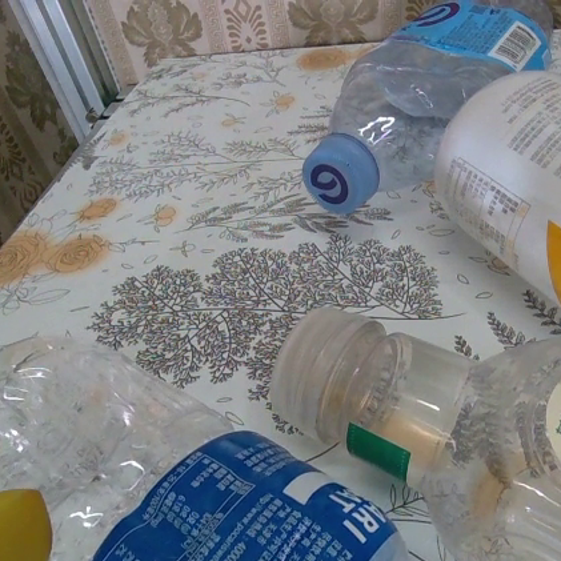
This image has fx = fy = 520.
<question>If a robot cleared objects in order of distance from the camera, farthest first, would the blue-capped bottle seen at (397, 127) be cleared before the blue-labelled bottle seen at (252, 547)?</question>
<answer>yes</answer>
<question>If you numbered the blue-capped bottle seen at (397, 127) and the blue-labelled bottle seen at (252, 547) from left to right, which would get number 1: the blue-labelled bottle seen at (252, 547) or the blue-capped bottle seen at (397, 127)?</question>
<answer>the blue-labelled bottle</answer>
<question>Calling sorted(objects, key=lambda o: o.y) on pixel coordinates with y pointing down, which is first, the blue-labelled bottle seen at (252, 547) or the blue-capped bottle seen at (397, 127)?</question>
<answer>the blue-capped bottle</answer>
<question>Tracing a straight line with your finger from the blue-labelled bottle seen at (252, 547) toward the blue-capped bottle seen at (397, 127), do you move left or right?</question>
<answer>right</answer>
